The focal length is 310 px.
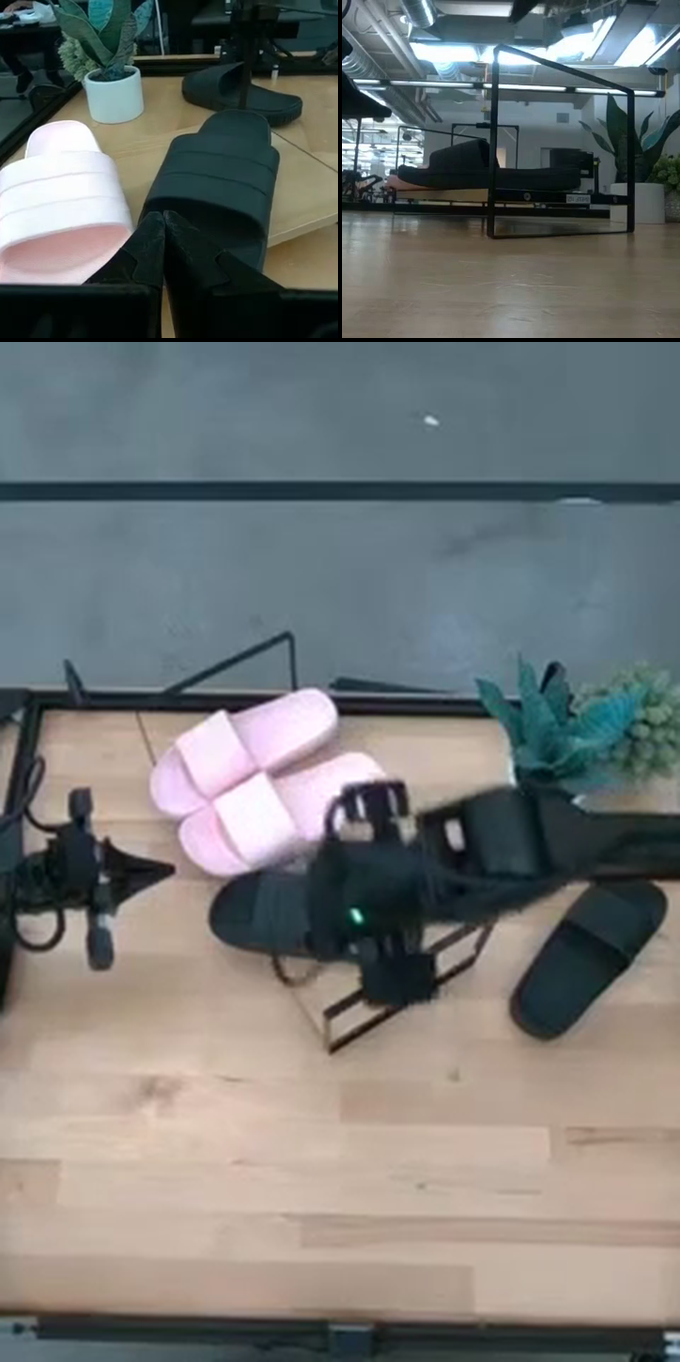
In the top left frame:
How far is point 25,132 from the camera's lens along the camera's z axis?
0.49 metres

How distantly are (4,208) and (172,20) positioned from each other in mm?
905

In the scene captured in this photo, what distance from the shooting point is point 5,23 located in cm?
201.3

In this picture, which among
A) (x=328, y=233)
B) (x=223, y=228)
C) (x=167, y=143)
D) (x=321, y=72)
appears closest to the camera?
(x=223, y=228)

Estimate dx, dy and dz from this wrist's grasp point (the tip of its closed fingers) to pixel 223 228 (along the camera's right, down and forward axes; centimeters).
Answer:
(3.9, 2.0, 10.1)

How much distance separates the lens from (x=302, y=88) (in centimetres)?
61.1

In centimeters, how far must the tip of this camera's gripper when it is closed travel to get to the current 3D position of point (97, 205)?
11.7

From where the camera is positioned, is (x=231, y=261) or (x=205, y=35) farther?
(x=205, y=35)

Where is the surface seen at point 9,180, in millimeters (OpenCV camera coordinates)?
(-124, 9, 224)

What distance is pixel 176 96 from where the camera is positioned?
0.62m

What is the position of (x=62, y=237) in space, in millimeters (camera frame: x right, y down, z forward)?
(-73, 47, 201)

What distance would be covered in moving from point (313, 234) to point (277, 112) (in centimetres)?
22.0

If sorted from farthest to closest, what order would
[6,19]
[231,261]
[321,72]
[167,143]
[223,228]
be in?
[6,19] > [321,72] > [167,143] > [223,228] > [231,261]

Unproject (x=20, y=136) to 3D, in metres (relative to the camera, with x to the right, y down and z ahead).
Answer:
(-0.246, -0.054, 0.478)

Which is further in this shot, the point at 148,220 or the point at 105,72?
the point at 105,72

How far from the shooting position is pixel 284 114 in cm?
47.1

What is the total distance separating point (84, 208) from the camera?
210 millimetres

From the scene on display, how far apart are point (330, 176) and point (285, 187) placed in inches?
1.83

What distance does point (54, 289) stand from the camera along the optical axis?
0.110ft

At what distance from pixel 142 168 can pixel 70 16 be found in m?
0.24

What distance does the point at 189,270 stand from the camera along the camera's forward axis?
7.0 centimetres

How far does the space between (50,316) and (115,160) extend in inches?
12.76

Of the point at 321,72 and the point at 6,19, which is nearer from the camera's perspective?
the point at 321,72

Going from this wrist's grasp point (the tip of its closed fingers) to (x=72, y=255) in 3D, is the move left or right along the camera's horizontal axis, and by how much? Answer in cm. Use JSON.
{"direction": "left", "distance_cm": 6.7}

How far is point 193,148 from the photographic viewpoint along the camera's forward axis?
24.5 centimetres

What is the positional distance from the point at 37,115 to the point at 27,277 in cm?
40.4

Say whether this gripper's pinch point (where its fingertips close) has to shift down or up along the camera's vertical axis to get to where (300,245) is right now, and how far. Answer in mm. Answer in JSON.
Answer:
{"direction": "down", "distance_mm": 52}
